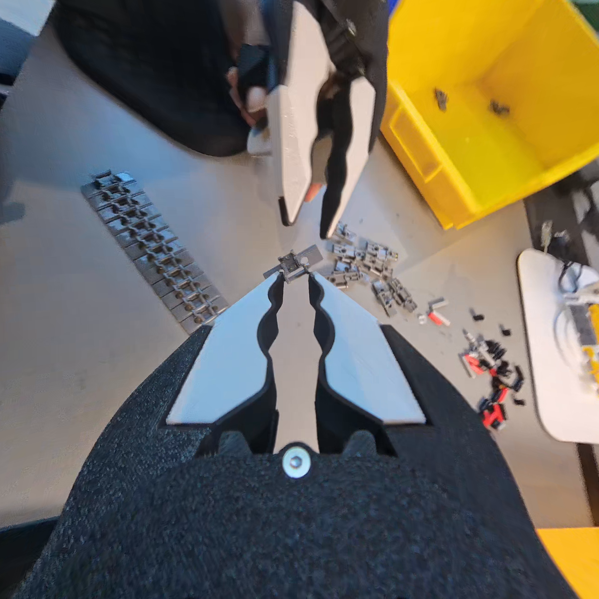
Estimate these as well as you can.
Say which is more distant from the camera: the long assembled grey track strip at <152, 252> or the yellow bin at <486, 113>.

The yellow bin

I need to know: is the grey table at <81, 372> over 25 centimeters from the camera?

No

What's the range from the camera to the white tray at <534, 372>?

28.4 centimeters

How far is the grey table at <81, 372> located from the white tray at <534, 372>?

43.0 centimeters

How much greater is the camera distance to the point at <557, 324> than to the small grey track link at <293, 264>?

15.6 centimeters

Please give distance of the long assembled grey track strip at <152, 252> from the yellow bin at <486, 113>.

50.8 centimeters

